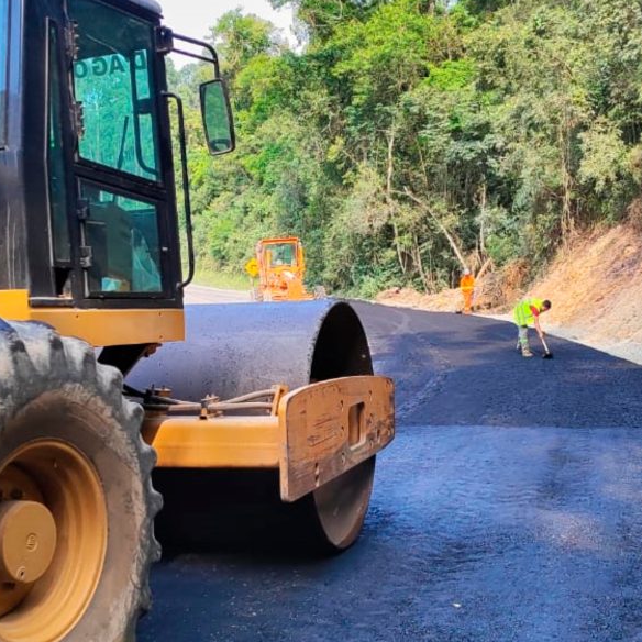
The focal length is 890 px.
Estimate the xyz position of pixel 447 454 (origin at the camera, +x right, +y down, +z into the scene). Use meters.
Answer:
(1.01, 1.06, 7.06)

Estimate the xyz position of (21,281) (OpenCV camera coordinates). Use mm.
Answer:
(-971, -127, 2882)

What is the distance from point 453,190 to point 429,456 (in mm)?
28630

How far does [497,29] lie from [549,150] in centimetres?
776

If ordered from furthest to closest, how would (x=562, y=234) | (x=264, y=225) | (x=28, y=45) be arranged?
(x=264, y=225) > (x=562, y=234) > (x=28, y=45)

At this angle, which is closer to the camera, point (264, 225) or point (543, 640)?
point (543, 640)

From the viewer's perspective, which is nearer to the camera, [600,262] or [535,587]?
[535,587]

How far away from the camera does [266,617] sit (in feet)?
12.2

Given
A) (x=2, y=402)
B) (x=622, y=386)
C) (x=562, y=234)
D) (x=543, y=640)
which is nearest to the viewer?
(x=2, y=402)

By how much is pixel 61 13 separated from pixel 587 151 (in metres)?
21.7

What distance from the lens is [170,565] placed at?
4.37 m

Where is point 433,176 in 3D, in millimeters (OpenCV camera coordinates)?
(4454, -5714, 35162)

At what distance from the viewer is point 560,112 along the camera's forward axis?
78.6 feet

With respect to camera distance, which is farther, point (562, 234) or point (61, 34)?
point (562, 234)

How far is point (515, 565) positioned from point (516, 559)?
105mm

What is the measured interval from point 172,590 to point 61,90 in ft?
7.40

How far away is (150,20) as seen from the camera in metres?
3.56

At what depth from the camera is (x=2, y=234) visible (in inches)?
113

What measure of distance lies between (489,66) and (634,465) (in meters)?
26.7

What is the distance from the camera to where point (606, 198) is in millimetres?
25010

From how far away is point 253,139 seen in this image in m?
54.6

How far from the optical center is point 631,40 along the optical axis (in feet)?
64.4

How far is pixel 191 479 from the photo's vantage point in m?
4.14
